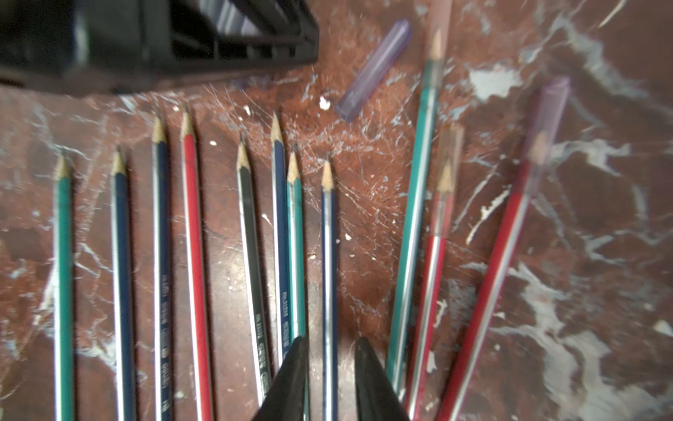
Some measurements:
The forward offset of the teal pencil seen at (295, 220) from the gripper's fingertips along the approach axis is 4 cm.
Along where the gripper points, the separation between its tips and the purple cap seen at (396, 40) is 7 cm.
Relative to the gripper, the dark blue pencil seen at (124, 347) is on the left.
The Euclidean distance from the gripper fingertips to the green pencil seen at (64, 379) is 17 cm.
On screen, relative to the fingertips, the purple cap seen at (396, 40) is higher.
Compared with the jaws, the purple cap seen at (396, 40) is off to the right.
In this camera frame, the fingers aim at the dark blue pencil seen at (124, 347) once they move down.
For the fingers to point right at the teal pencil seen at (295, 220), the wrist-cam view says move up.
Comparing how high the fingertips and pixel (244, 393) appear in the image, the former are higher.
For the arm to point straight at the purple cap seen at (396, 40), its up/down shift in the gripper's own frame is 11 cm up.
